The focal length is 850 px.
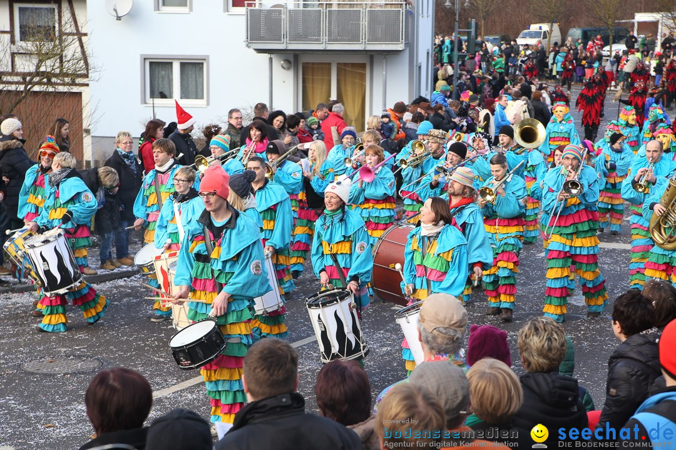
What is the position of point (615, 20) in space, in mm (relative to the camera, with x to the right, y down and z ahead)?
(17677, -13014, 53906)

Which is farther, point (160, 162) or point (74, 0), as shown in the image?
point (74, 0)

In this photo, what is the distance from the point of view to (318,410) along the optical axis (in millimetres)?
6988

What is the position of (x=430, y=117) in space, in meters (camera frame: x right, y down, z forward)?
(1.84, -2.15, 16.86)

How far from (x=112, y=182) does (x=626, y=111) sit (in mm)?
9626

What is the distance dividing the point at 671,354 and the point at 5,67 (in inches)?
793

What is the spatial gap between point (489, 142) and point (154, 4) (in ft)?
51.8

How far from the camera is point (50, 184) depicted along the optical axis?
9.33m

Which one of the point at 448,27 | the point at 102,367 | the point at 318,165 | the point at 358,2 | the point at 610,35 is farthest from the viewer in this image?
the point at 448,27

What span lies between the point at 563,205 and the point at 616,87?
32.7 m

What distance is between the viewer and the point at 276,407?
366 centimetres

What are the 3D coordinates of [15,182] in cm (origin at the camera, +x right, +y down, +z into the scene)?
(-408, -53, 1070)

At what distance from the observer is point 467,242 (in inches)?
283

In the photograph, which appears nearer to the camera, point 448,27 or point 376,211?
point 376,211

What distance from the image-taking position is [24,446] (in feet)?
20.6

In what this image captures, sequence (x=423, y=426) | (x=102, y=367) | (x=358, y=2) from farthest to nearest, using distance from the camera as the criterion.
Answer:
(x=358, y=2)
(x=102, y=367)
(x=423, y=426)

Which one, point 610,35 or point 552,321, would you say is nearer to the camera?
point 552,321

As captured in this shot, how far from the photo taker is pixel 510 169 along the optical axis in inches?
450

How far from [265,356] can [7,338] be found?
5.96 meters

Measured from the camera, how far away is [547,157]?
16109 mm

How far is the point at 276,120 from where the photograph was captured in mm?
13711

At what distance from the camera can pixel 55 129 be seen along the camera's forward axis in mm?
11367

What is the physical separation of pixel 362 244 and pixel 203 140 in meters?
16.1
